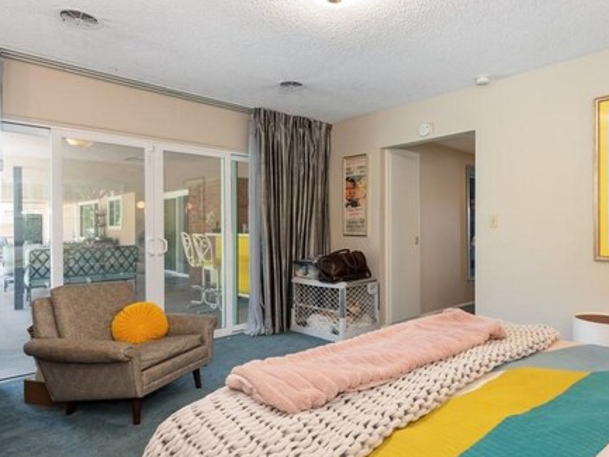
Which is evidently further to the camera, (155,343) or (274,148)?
(274,148)

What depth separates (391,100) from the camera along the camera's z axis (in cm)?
410

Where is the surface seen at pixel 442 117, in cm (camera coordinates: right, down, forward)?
(137, -109, 385)

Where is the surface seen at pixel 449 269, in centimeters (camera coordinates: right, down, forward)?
(201, 56, 538)

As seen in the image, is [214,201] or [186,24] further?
[214,201]

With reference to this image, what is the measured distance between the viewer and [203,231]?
4.41 metres

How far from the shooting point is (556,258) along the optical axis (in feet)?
9.97

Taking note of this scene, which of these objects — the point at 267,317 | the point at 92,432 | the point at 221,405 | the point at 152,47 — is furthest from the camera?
the point at 267,317

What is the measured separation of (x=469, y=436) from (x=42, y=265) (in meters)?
3.67

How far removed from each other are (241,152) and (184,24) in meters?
1.93

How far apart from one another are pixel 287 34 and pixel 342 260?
2310 mm

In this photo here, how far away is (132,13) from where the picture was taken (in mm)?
2613

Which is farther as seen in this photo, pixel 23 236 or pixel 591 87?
pixel 23 236

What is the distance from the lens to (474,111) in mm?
3589

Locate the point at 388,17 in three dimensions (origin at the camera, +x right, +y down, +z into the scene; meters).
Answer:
(0.53, -1.30, 2.46)

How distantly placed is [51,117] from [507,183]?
12.5ft

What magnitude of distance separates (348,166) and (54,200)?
2.91 meters

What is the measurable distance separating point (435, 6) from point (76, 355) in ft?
9.36

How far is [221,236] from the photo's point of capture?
14.8ft

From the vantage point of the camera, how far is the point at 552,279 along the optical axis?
307 centimetres

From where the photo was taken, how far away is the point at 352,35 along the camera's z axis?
273cm

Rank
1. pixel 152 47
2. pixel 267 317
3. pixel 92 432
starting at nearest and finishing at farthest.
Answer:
1. pixel 92 432
2. pixel 152 47
3. pixel 267 317

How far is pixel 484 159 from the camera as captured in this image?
3.51m
